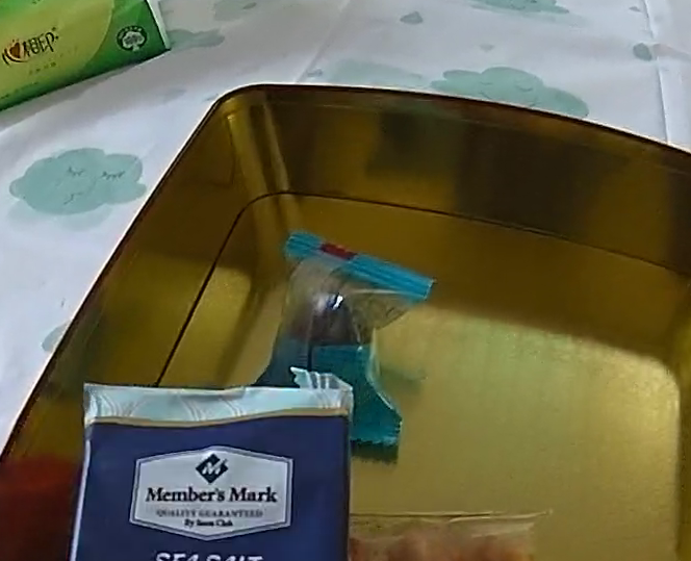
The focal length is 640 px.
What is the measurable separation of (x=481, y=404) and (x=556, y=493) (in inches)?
1.30

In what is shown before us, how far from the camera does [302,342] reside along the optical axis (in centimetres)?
16.4

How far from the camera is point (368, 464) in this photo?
166 millimetres

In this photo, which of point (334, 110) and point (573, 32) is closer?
point (334, 110)

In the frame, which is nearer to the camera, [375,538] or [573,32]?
[375,538]

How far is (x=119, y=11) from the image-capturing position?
302mm

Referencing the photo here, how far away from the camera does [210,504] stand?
10.7 centimetres

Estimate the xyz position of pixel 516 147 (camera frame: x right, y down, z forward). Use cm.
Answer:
(5.4, -4.3, 19.3)

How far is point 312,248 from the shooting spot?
18.3 centimetres

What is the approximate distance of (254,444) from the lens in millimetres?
116

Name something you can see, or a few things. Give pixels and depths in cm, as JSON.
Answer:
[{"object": "blue-wrapped sweet", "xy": [340, 317], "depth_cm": 16.6}]

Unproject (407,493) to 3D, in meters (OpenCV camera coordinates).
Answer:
(0.017, 0.054, 0.160)

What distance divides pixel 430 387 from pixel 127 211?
0.137m

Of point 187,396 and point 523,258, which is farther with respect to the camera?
point 523,258

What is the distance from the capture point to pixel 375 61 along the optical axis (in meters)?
0.304

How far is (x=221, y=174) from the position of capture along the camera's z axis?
19.9cm

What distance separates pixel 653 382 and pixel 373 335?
0.297 ft
